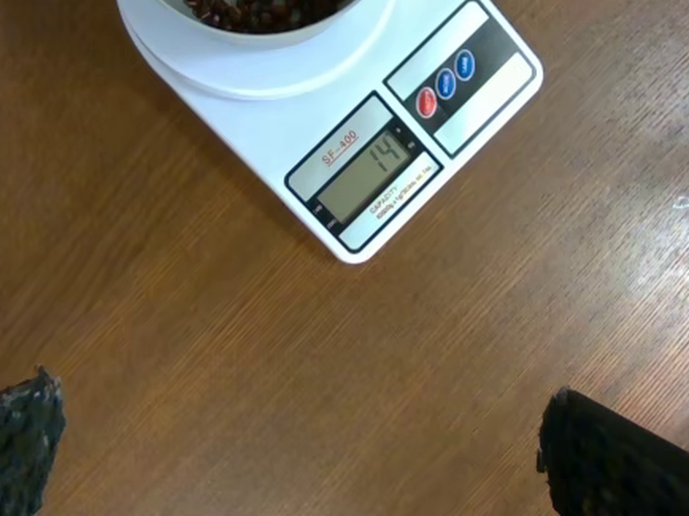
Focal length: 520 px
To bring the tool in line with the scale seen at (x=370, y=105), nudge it right.
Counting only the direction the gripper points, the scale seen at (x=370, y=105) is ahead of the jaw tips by 7.9 inches.
